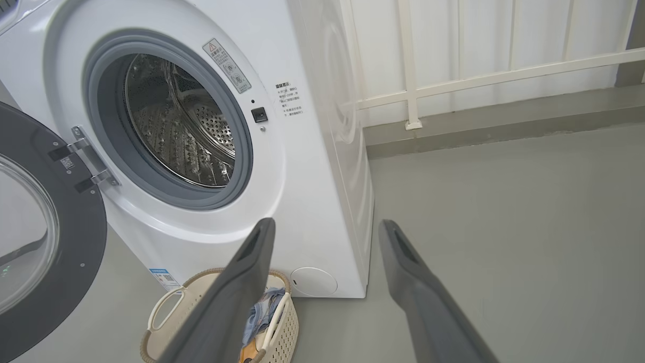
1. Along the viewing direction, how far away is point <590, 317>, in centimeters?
43.4 centimeters.
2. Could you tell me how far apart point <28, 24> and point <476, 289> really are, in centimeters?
91.1 centimeters.
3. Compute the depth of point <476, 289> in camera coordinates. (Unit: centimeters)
53.8 centimeters.
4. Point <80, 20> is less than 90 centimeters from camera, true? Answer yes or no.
Yes.
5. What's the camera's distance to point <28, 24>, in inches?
14.6 inches.
